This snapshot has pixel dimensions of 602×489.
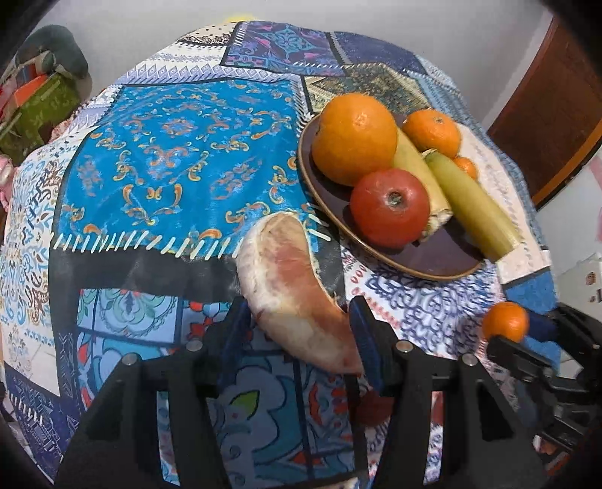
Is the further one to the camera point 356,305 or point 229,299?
point 229,299

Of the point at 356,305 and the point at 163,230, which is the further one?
the point at 163,230

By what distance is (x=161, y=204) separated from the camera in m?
0.140

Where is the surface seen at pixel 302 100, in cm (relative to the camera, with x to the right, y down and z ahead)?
(0.1, -16.7, 23.6)

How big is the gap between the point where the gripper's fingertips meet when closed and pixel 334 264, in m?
0.033

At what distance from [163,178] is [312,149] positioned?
0.112 m

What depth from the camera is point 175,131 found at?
0.168 m

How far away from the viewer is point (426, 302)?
0.141 m

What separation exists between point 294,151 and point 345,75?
0.244 meters

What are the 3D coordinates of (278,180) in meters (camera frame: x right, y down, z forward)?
(-0.016, -0.044, 0.158)

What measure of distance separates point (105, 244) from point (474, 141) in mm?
486

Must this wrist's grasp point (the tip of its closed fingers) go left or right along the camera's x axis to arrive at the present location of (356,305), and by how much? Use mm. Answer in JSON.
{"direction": "right", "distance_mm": 27}

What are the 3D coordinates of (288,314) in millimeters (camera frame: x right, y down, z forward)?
(-6, 34, 107)

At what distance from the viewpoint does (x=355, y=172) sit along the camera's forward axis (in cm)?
13.5

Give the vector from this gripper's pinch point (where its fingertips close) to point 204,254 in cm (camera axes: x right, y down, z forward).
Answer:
(-5.9, -2.7, 0.3)

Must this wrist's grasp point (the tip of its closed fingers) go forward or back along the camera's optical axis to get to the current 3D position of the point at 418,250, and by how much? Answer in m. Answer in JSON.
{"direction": "forward", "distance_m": 0.022}

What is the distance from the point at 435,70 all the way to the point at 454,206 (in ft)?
1.603

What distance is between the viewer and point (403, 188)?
11.5 cm

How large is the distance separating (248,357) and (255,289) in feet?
0.131

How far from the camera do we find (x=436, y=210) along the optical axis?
0.137 m

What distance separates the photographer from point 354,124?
0.398 feet

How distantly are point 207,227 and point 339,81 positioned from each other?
0.297m

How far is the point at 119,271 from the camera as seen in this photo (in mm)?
113

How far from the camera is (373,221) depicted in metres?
0.121

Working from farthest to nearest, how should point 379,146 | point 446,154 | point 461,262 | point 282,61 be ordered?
point 282,61 → point 446,154 → point 461,262 → point 379,146

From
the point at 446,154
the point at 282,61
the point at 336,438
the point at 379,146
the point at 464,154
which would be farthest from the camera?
the point at 282,61

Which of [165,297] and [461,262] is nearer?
[165,297]
